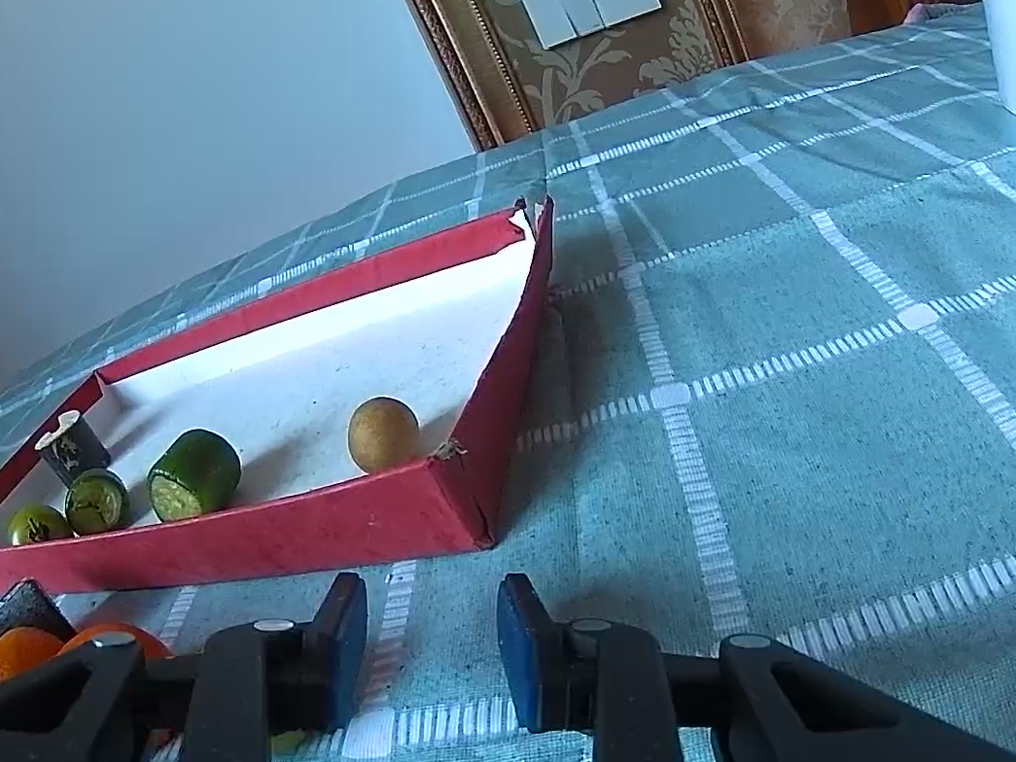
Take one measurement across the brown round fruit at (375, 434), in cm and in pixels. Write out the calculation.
Physical size ≈ 2.5 cm
Endpoints: (348, 444), (418, 421)
Size in pixels = √((418 − 348)² + (444 − 421)²) = 74 px
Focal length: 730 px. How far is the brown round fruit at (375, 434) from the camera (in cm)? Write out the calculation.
Distance = focal length × physical size ÷ size in pixels = 730 × 2.5 ÷ 74 = 24.7 cm
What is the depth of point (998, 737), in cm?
9.4
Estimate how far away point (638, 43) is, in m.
0.819
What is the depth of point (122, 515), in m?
0.313
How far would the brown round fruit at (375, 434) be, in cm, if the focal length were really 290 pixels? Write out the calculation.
Distance = focal length × physical size ÷ size in pixels = 290 × 2.5 ÷ 74 = 9.8 cm
